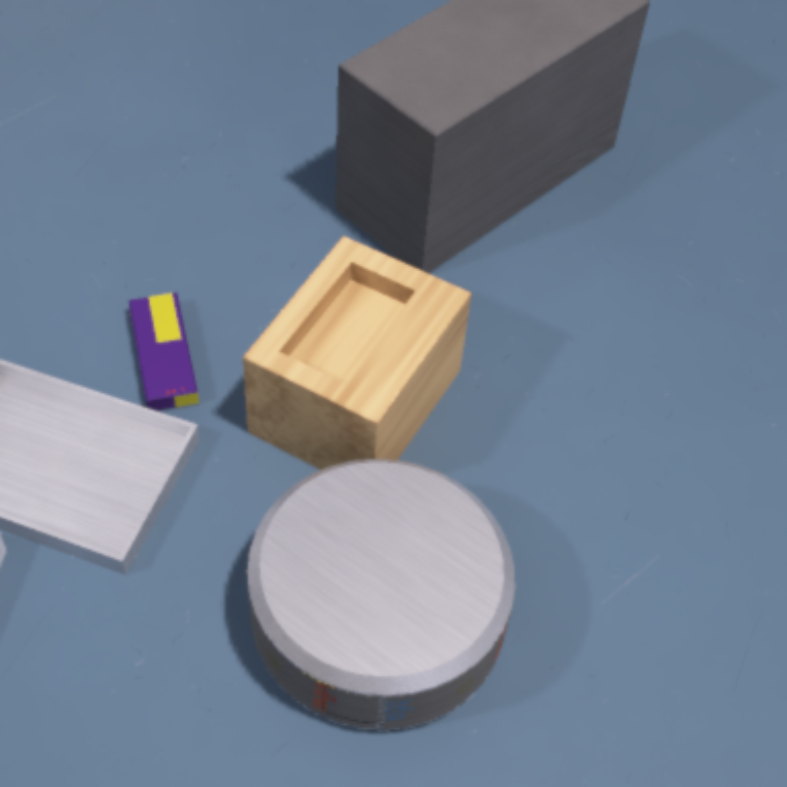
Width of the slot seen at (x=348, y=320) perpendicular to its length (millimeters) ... 27 mm
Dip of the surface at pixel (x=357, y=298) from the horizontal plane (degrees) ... 1°
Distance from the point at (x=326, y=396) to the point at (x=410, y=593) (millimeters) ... 74 mm
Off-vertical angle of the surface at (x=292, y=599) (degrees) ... 90°
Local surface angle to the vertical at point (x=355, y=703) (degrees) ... 0°
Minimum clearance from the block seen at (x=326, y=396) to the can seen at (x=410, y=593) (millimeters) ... 4 mm
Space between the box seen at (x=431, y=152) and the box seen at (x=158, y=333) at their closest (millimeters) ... 83 mm
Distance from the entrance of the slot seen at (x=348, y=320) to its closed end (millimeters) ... 10 mm
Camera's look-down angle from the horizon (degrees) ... 53°
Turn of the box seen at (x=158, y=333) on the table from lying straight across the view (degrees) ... 75°
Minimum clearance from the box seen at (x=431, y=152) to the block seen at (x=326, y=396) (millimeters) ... 33 mm
